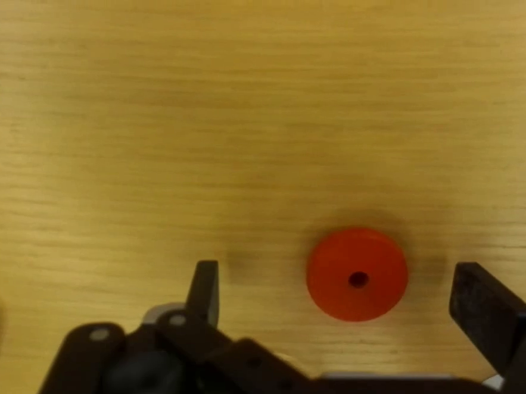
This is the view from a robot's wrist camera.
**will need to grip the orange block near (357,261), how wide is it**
0.037 metres

